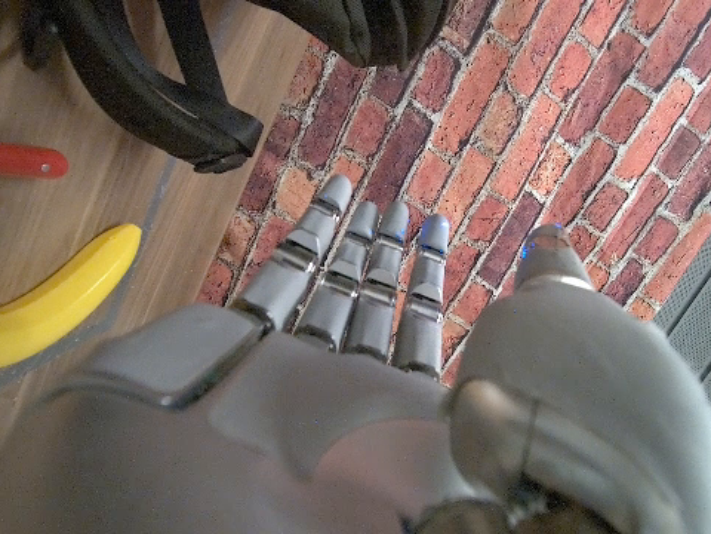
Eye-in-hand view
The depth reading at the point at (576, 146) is 594 mm.
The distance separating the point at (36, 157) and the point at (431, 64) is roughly 553 mm.
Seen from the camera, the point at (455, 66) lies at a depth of 576 mm.
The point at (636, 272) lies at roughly 632 mm from the camera.
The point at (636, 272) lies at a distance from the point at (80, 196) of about 883 mm.
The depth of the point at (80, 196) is 290 mm.
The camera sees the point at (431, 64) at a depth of 580 mm.
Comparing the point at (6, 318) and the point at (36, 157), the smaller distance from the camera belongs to the point at (36, 157).
